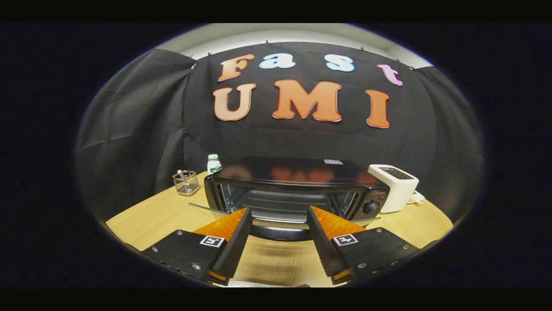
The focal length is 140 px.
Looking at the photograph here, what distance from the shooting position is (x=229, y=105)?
28.85 inches

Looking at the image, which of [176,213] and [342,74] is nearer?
[176,213]

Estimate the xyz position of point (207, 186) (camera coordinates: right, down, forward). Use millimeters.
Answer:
(-134, 54, 234)

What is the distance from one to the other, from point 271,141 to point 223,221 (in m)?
0.66

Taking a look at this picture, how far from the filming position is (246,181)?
0.742ft

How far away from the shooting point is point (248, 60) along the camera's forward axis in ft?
2.10

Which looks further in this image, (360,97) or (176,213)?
(360,97)

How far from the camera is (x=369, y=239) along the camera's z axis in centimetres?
6.6

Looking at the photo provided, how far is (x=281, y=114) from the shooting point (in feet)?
2.30

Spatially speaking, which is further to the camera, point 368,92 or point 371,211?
point 368,92

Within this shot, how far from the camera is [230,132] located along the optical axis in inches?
30.48

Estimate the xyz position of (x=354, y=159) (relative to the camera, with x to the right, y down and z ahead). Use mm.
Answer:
(404, -10, 693)

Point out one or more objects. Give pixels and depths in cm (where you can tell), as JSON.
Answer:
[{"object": "small wire basket", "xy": [186, 182]}, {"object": "black toaster oven", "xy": [297, 172], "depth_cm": 28.0}, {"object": "green label", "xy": [213, 164], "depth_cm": 42.8}, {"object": "white pop-up toaster", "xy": [396, 185], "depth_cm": 30.7}, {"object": "wooden table", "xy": [159, 216]}]

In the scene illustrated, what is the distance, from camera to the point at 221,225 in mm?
106

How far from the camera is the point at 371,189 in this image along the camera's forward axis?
20.1 cm

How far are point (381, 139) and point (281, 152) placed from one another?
579 millimetres

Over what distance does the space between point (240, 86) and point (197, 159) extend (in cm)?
61.3

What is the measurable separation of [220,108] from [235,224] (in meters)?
0.83
